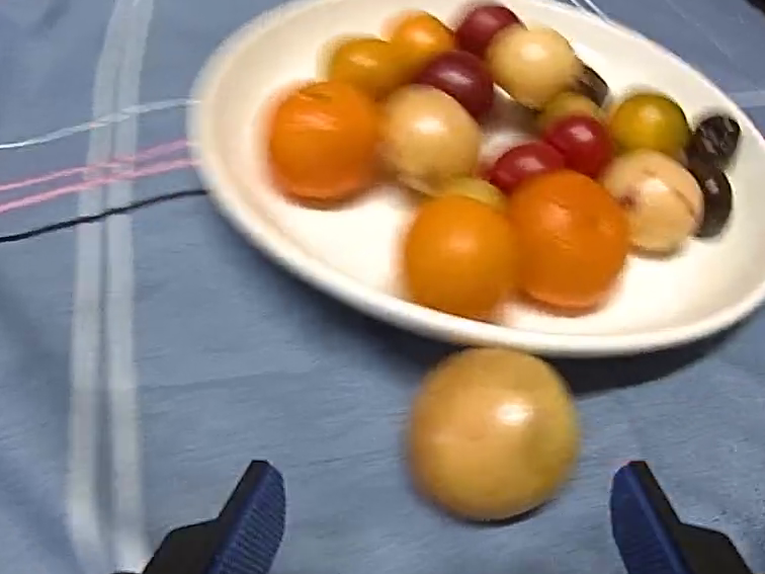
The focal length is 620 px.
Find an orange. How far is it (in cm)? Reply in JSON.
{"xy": [572, 230], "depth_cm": 19.3}
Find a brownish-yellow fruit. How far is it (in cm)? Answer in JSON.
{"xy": [493, 440], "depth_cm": 14.9}
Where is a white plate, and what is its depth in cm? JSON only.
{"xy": [678, 299], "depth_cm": 22.2}
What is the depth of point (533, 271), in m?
0.197
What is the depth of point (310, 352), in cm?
19.6
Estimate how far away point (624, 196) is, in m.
0.223
